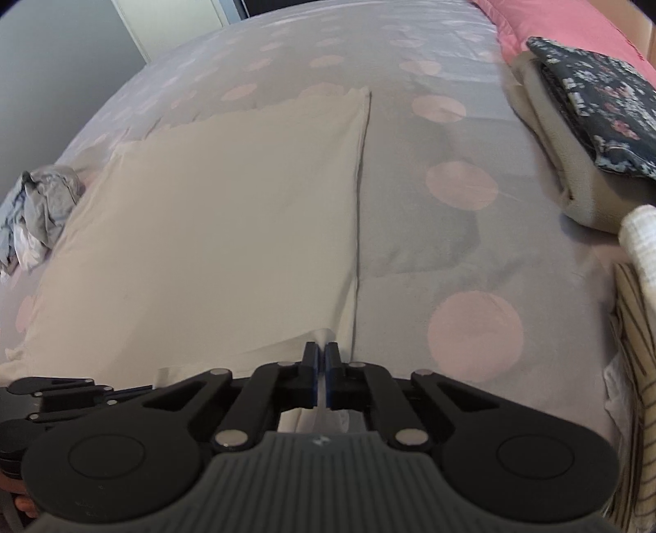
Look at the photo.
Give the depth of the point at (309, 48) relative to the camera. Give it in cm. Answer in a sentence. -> It's 55.0 cm away.
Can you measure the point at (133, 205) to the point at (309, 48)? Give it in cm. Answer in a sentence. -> It comes to 51.0 cm.
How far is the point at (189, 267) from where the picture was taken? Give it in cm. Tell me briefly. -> Roughly 28.1 cm.
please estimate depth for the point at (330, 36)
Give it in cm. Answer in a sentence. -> Its depth is about 57.8 cm.
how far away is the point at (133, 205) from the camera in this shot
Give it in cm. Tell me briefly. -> Estimated at 36.7 cm.
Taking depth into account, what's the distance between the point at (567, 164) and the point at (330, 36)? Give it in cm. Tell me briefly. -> Estimated: 64.8 cm.
